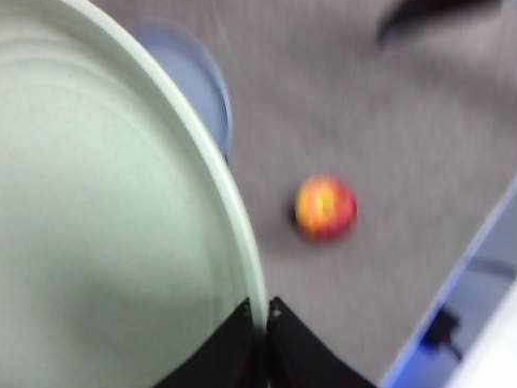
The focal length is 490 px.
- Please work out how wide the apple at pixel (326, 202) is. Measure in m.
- approximately 0.074 m
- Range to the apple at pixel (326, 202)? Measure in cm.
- approximately 59.0 cm
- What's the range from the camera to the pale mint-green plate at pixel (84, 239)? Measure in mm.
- approximately 161 mm
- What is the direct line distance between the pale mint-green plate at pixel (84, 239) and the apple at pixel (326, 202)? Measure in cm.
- approximately 45.1 cm
